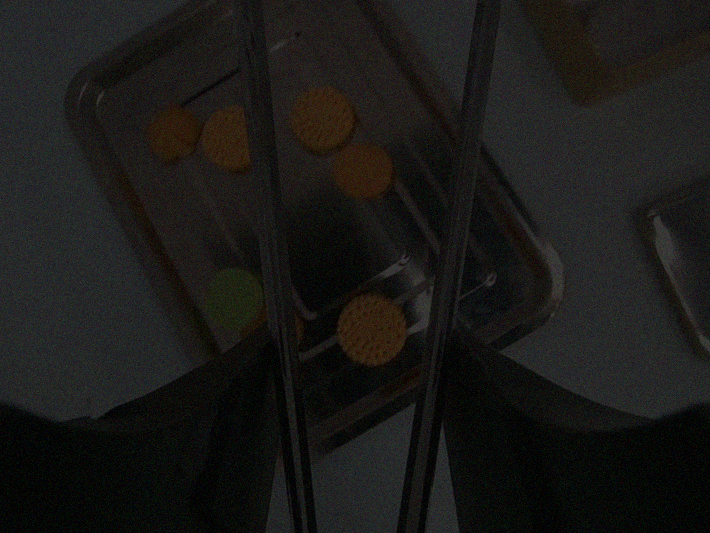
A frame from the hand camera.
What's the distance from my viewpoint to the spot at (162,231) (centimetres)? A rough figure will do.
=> 36
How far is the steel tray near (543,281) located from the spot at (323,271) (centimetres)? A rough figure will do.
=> 16
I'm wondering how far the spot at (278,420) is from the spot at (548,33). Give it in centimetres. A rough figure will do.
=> 33
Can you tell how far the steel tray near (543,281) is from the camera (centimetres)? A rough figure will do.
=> 32
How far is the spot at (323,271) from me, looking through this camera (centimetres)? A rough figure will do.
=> 34
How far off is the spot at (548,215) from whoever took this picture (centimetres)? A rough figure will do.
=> 33
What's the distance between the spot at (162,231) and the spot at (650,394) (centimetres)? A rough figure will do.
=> 37
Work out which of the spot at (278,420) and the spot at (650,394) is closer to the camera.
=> spot at (278,420)
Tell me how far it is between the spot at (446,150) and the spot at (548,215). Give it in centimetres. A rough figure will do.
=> 9
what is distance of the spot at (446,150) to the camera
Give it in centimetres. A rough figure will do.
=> 34
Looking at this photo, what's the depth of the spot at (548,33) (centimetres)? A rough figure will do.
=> 33
